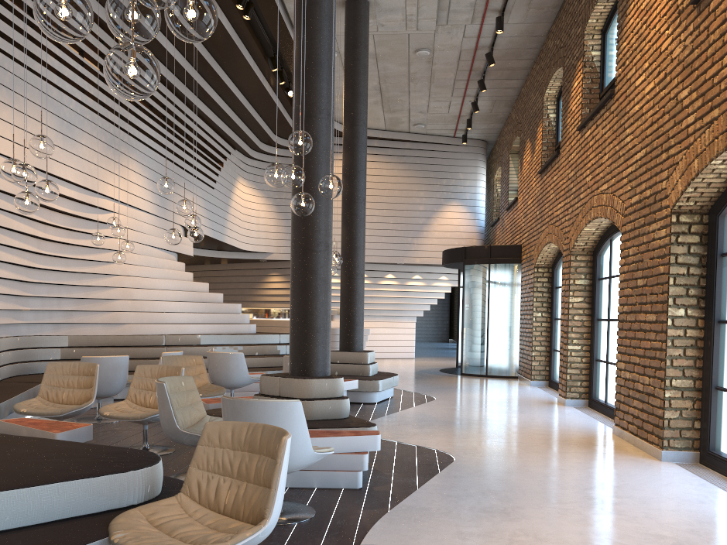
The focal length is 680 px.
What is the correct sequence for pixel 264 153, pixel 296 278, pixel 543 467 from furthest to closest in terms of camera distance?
1. pixel 264 153
2. pixel 296 278
3. pixel 543 467

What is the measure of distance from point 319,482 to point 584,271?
250 inches

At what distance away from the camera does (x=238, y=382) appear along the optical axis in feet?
28.7

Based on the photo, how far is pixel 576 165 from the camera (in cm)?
983

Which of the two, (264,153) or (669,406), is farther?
(264,153)

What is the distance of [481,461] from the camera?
587cm

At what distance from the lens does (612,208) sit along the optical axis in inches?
313

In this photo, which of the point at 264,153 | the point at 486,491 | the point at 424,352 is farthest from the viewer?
the point at 424,352

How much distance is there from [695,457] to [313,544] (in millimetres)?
4010

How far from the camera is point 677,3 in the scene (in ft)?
20.7

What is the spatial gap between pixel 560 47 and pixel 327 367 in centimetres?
761

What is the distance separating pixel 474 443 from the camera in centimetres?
671

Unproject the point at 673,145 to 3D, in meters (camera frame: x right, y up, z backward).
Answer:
(2.73, 1.10, -6.24)

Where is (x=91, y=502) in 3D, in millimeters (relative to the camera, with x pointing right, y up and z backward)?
(-1166, -981, -2815)

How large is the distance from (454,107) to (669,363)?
447 inches

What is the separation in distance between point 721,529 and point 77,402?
5399mm

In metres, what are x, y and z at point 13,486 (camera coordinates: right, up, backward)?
(-1.40, -0.85, -2.63)

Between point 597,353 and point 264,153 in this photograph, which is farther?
point 264,153

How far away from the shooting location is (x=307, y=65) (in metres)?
6.14

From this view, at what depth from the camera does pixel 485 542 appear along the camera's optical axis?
12.1 feet

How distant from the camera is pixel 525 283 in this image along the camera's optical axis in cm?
1371

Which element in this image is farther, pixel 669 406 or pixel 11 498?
pixel 669 406

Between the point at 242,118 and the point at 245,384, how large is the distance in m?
8.35
